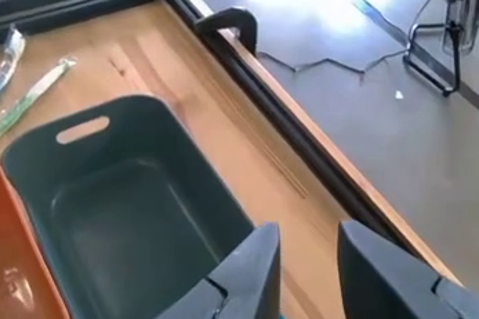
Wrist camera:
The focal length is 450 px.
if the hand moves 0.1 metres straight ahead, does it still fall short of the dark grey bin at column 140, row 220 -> yep
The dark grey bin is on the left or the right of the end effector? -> left
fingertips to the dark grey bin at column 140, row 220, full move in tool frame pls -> 0.136 metres left / 0.145 metres down / 0.280 metres forward
